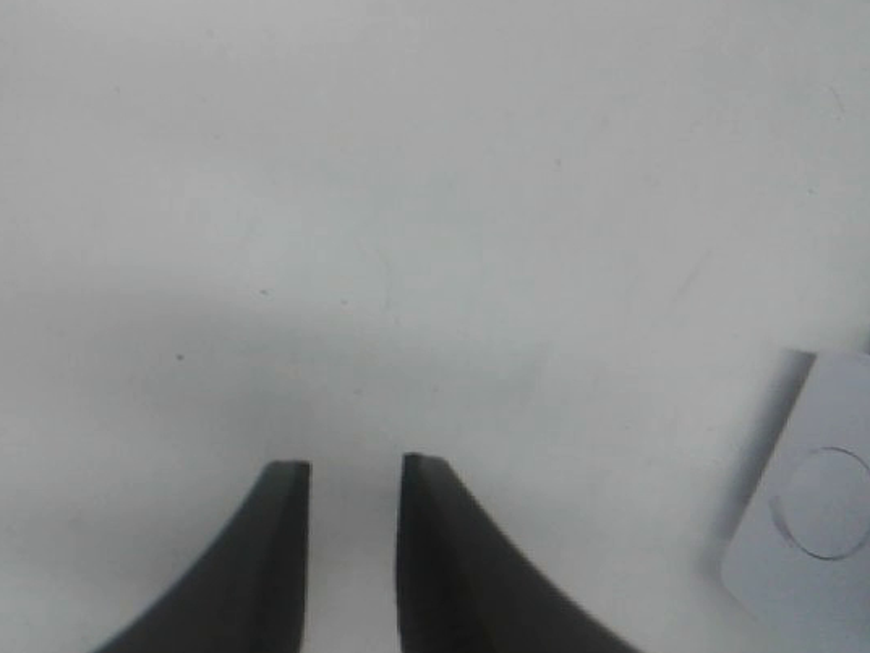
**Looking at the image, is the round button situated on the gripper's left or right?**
right

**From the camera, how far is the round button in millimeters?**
263 mm

